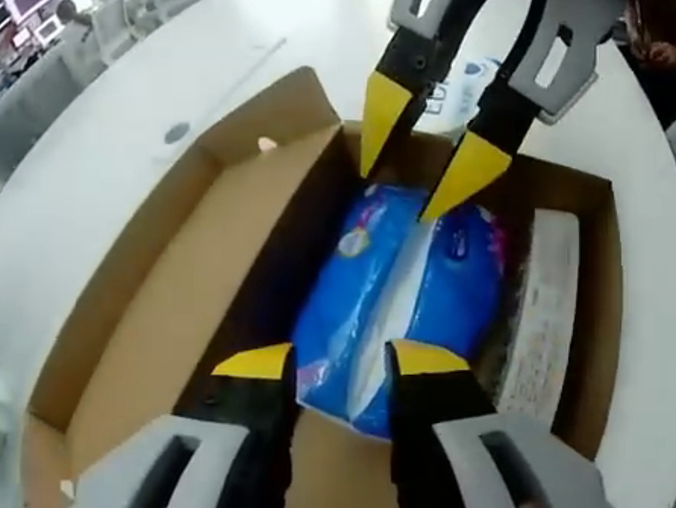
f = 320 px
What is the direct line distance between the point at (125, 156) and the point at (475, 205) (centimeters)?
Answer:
41.9 centimeters
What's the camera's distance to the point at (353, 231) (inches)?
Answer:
6.7 inches
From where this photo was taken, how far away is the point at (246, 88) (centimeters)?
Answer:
36.6 centimeters
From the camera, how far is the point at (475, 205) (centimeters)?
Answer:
16.6 centimeters
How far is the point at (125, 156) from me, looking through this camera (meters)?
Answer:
0.350 meters
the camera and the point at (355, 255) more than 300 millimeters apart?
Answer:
nope
